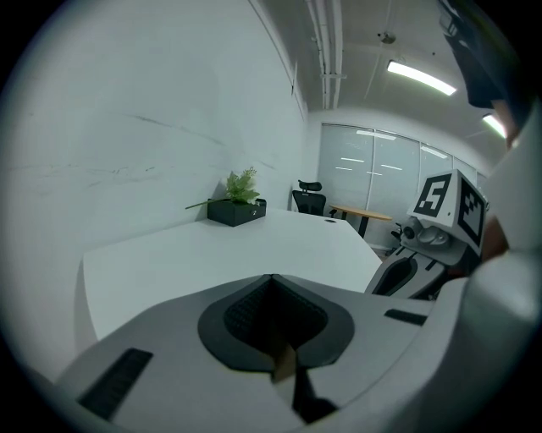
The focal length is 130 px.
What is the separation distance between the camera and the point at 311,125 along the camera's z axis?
2266 mm

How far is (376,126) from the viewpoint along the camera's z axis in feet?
5.89

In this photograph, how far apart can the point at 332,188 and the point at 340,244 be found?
2276 mm

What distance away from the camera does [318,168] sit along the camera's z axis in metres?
2.37

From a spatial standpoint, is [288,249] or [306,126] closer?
[288,249]

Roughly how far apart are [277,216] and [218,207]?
1.002 feet

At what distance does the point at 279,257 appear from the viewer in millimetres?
291

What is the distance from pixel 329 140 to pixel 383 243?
2338mm

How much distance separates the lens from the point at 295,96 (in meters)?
1.27

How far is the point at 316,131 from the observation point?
2252 millimetres

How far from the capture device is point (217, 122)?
0.42 metres

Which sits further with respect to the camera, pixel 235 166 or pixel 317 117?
pixel 317 117

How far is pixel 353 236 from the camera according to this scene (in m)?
0.47

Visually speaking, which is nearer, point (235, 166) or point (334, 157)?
point (235, 166)

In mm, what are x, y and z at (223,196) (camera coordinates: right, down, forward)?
(-215, -84, 570)

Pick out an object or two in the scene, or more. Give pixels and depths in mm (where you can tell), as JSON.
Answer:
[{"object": "case", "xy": [284, 364]}, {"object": "office chair", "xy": [310, 200], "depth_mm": 1713}]

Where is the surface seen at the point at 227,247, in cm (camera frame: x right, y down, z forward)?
(-10.7, 8.2, 30.3)

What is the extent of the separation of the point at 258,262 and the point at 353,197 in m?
2.57
